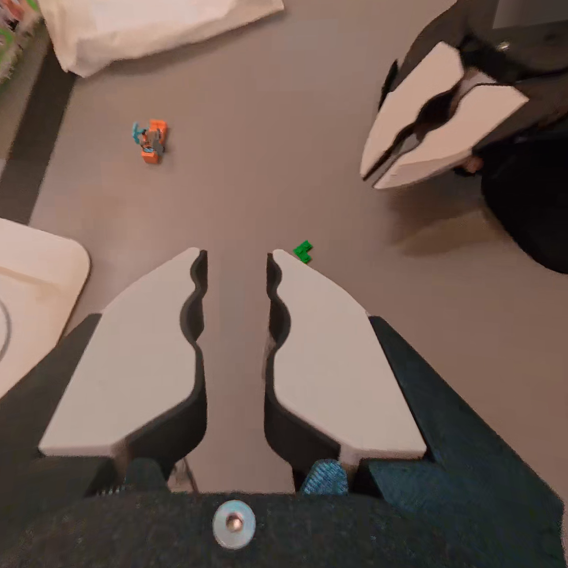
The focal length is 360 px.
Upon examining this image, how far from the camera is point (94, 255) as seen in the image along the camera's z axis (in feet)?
1.029

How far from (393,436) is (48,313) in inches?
12.64

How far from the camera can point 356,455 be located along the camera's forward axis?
0.212ft

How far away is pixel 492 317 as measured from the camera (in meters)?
0.320

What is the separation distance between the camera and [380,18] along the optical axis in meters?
0.402

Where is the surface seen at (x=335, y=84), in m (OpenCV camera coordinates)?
(0.050, -0.207, 0.376)

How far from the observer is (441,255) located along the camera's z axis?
333 millimetres

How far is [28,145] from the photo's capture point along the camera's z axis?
33.9cm

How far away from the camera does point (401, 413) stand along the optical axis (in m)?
0.073

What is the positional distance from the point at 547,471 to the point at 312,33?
45.4cm

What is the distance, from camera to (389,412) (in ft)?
0.239

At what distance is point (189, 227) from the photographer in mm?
326

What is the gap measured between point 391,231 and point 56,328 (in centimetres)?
31.1

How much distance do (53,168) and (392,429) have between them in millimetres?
395

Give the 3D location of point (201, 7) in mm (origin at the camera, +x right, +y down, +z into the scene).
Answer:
(-90, -295, 366)

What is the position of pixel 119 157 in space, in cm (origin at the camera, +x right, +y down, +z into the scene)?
(-16.8, -12.9, 34.1)
